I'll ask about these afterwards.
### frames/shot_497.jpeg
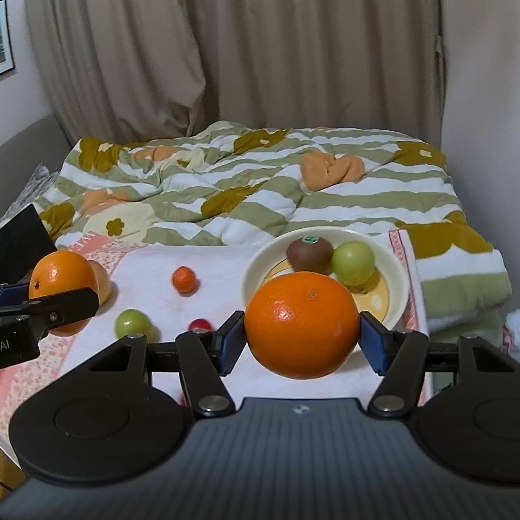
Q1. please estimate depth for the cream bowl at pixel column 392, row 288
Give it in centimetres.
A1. 35.5 cm

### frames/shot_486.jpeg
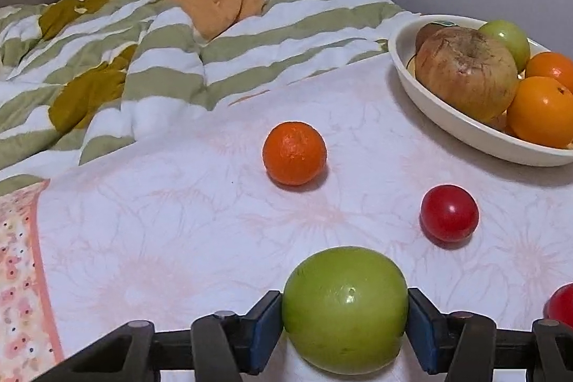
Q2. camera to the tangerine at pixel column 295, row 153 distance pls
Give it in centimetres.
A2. 20.9 cm

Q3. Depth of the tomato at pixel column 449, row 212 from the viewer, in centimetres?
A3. 20.1 cm

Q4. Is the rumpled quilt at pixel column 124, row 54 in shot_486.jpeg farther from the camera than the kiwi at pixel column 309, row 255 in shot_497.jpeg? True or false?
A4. True

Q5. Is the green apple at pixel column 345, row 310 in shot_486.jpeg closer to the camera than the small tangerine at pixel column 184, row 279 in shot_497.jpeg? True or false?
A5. True

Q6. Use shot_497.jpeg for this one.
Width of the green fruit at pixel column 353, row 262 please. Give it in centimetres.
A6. 5.4 cm

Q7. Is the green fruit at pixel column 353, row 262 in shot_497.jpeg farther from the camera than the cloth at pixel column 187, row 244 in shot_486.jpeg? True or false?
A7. True

